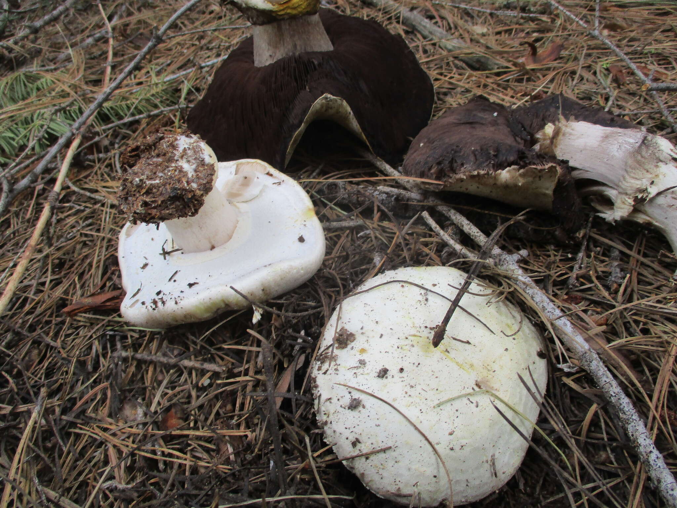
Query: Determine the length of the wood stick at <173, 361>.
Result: 5.1 centimetres
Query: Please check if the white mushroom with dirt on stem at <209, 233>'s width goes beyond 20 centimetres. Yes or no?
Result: no
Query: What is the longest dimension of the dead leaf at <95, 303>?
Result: 3.2 centimetres
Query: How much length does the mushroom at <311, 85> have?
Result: 13.0 centimetres
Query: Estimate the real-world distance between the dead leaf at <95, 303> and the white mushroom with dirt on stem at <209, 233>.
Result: 7.7 centimetres
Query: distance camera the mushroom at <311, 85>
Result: 24.2 centimetres
